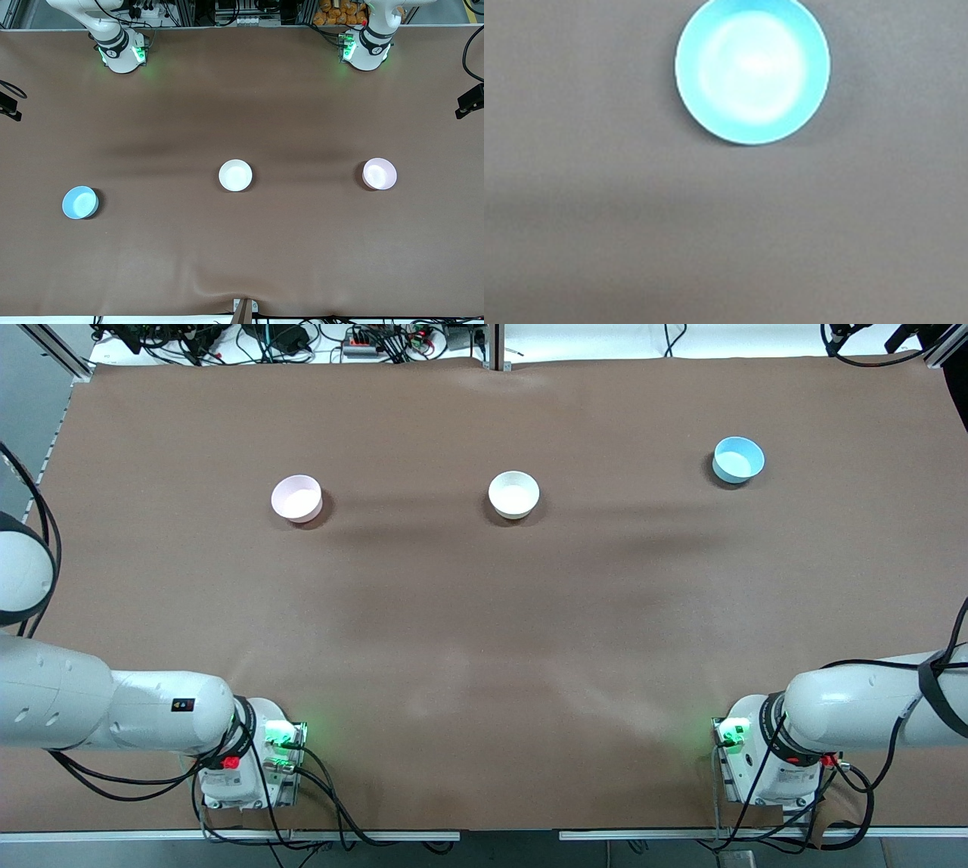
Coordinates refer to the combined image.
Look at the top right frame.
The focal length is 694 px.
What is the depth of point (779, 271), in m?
0.603
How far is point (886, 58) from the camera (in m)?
0.575
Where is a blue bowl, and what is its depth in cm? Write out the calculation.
Pixel: (752, 67)
Opposite edges: (674, 66), (831, 66)
Apparent span = 831 - 674 = 157 px
Actual span: about 12.4 cm
Distance from the camera = focal length * actual span / apparent span = 694 * 12.4 / 157 = 54.8 cm
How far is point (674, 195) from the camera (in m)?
0.594
